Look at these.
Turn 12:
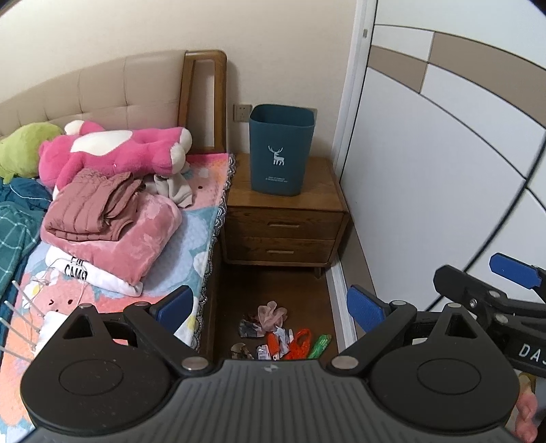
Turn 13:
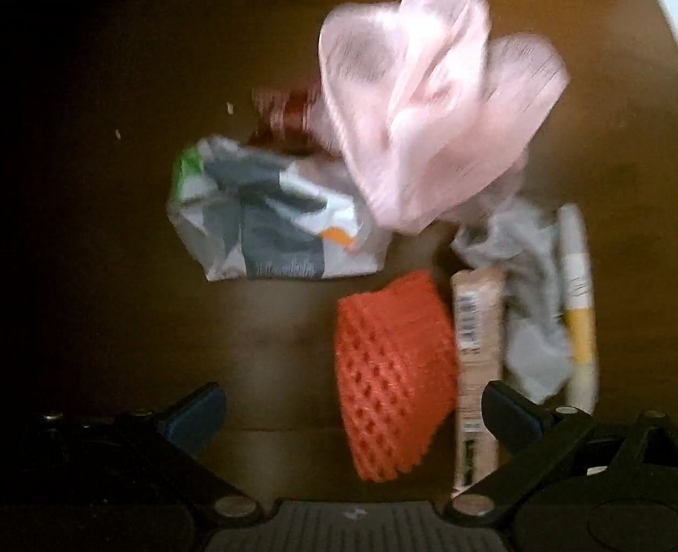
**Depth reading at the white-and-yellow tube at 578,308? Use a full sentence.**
In camera coordinates, the white-and-yellow tube at 578,308 has a depth of 199 millimeters.

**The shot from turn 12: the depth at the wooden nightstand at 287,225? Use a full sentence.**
The distance from the camera to the wooden nightstand at 287,225 comes out to 938 millimeters.

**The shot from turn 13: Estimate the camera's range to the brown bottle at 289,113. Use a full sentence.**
Seen from the camera, the brown bottle at 289,113 lies at a depth of 196 millimeters.

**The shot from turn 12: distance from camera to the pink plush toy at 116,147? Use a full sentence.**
Measured from the camera, the pink plush toy at 116,147 is 684 millimeters away.

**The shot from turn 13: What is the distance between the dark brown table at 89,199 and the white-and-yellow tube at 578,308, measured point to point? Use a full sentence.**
The estimated distance from the white-and-yellow tube at 578,308 to the dark brown table at 89,199 is 304 millimeters.

